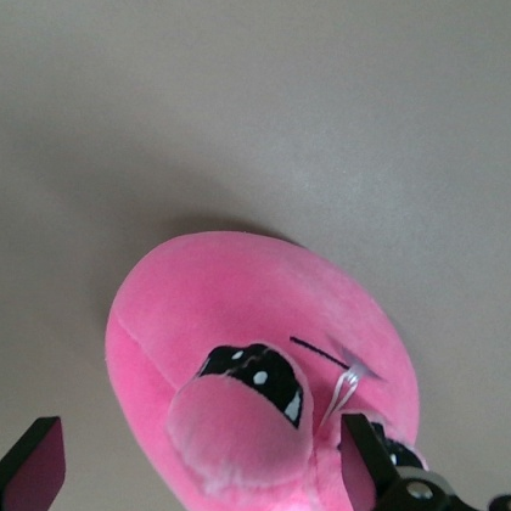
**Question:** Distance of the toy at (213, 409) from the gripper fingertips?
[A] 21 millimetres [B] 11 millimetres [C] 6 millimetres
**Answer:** [A] 21 millimetres

